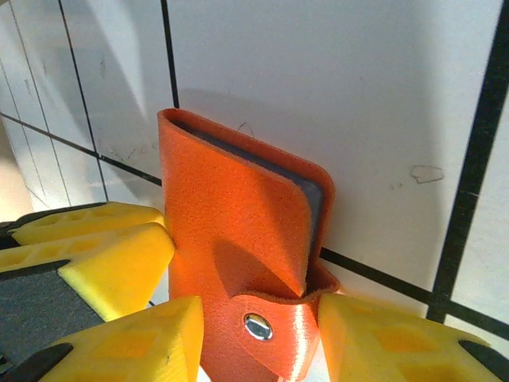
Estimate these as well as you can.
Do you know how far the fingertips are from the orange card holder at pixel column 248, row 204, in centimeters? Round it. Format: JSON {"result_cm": 3}
